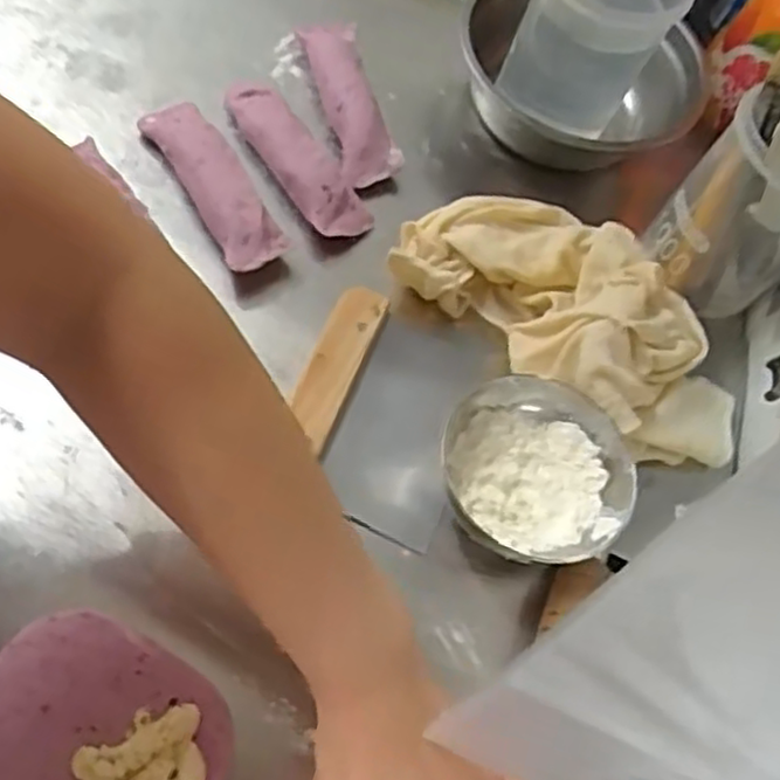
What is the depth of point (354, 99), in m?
0.588
